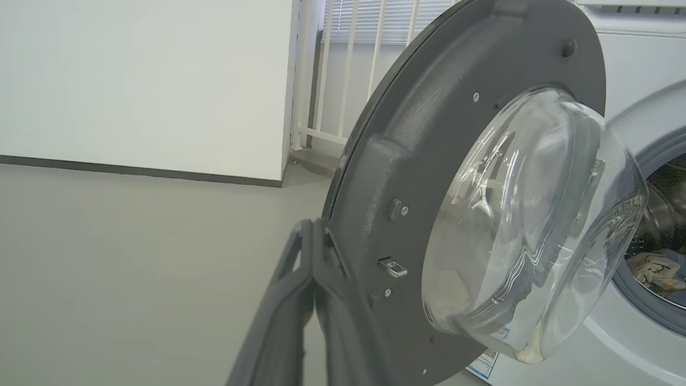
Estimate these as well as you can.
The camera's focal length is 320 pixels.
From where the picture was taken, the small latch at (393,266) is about 0.233 meters away.
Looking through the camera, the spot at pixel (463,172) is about 0.252 meters away.
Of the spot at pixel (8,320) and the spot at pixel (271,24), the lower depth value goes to the spot at pixel (8,320).
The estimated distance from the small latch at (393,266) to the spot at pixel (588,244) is 0.185 meters.
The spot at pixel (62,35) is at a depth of 1.120 meters.
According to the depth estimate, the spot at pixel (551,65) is 0.274 meters from the camera.
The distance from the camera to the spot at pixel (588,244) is 0.285 meters.
